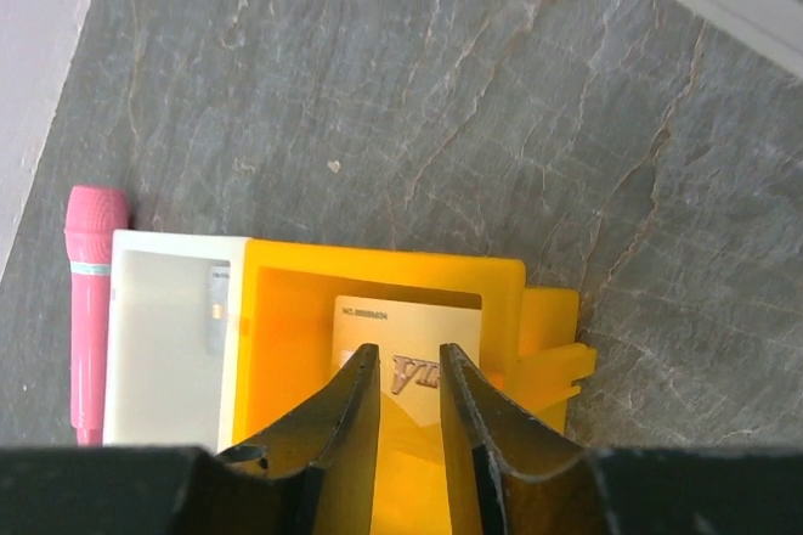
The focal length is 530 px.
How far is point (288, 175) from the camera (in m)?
0.32
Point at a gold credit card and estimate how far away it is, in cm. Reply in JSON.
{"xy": [407, 327], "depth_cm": 20.7}
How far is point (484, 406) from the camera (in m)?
0.10
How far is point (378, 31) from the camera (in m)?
0.28
